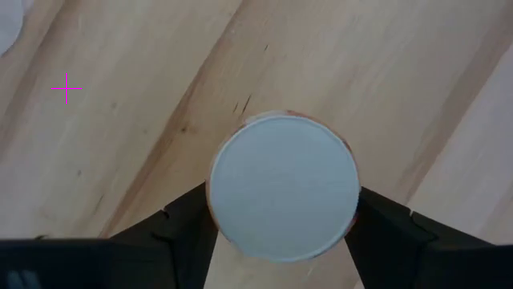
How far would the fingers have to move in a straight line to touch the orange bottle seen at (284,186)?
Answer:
0.037 metres
